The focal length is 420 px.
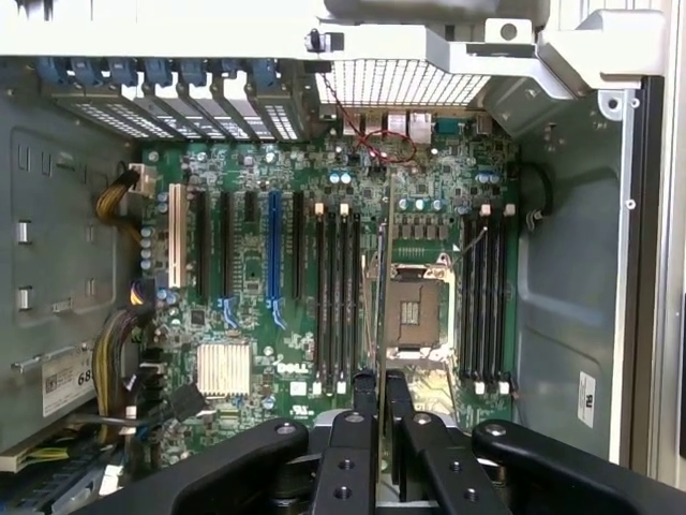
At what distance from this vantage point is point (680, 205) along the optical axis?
20.6 cm

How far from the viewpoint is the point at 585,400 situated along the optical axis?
25.3 centimetres

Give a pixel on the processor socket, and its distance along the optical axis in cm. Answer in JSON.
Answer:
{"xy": [416, 312], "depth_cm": 36.1}

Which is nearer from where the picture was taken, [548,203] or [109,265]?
[548,203]

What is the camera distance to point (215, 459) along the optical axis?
0.087 m

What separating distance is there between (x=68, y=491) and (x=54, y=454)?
0.028 meters

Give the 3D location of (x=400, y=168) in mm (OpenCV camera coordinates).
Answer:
(49, -79, 357)

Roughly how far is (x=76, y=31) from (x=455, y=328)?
12.77 inches

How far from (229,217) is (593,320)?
0.276 meters

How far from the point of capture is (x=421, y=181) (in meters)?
0.358

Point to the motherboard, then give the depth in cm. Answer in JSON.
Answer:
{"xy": [245, 172], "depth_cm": 35.9}

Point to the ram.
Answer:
[385,268]

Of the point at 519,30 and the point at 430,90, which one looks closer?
the point at 519,30

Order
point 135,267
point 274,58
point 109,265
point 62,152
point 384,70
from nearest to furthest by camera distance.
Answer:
point 274,58
point 384,70
point 62,152
point 109,265
point 135,267

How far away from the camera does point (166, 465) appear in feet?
1.213

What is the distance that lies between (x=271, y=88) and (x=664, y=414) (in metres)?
0.273

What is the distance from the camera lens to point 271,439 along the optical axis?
9.6 cm

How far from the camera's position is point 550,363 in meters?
0.301

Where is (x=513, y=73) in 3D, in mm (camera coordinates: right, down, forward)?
(91, -100, 223)

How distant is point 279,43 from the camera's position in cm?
20.7
